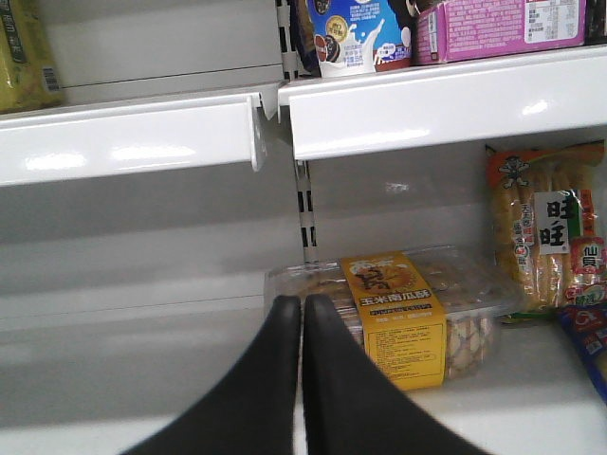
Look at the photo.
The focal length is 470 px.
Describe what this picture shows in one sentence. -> White store shelves hold a few packaged snacks, including a clear plastic box with an orange-yellow label and a shiny bag with Chinese writing, with a dark blurry shape in the foreground.
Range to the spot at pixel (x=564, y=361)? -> 17.9 inches
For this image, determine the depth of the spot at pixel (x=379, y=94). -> 7.9 inches
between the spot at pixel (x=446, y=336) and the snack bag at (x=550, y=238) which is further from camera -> the snack bag at (x=550, y=238)
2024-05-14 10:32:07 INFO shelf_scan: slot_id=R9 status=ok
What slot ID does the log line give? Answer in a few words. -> Slot R9
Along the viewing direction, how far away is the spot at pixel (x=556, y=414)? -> 15.6 inches
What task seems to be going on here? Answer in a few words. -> Picking or stocking shelf items
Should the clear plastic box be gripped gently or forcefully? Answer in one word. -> Gently
